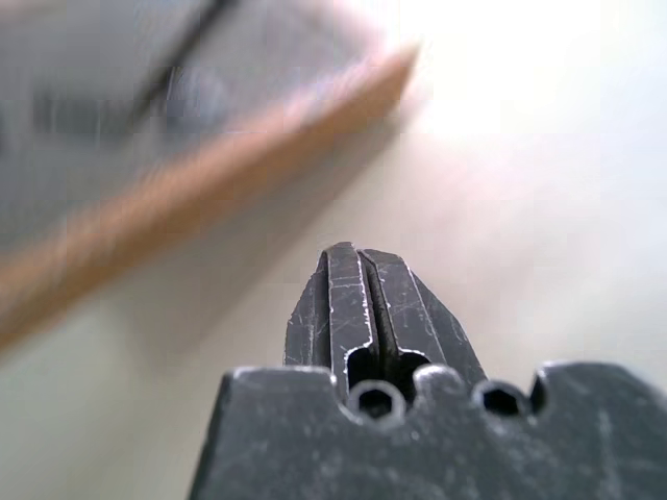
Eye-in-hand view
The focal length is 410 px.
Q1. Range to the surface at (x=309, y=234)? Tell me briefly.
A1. It's 15.6 cm away.

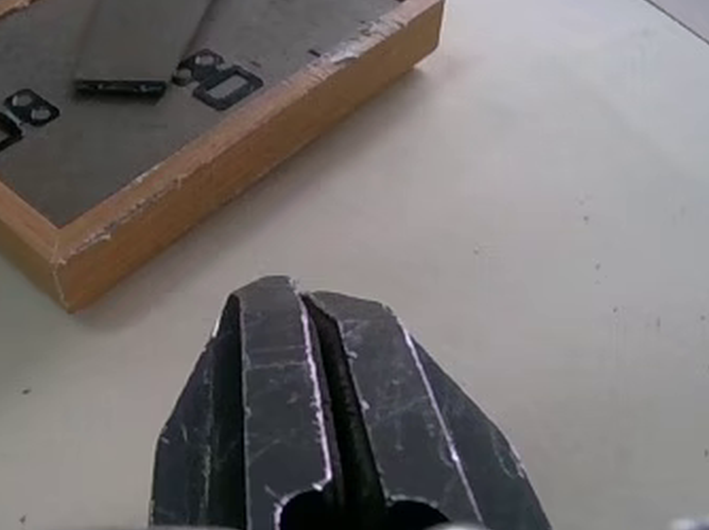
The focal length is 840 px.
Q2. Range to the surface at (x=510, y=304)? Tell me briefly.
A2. It's 22.2 cm away.

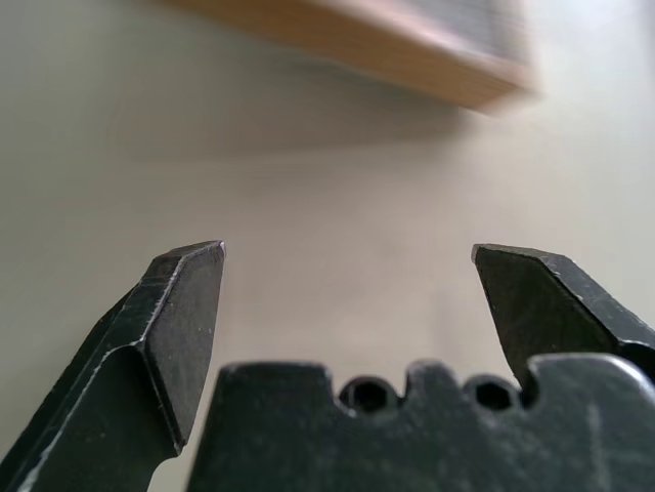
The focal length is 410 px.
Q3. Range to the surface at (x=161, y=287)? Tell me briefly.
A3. It's 7.0 cm away.

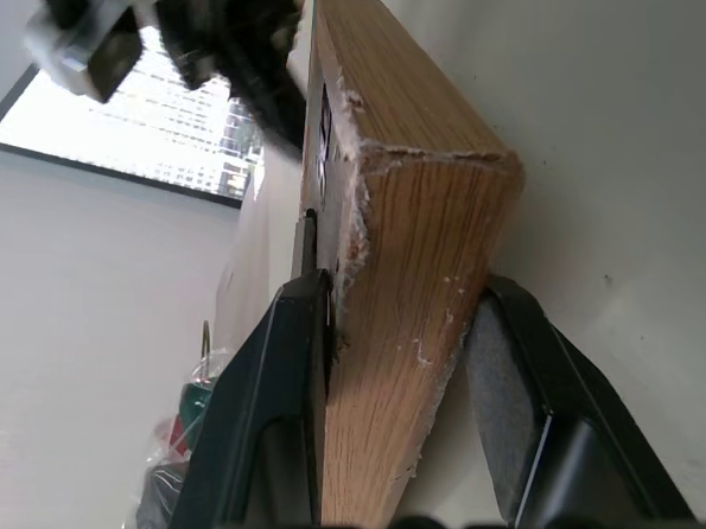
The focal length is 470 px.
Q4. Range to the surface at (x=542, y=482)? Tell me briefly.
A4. It's 6.8 cm away.

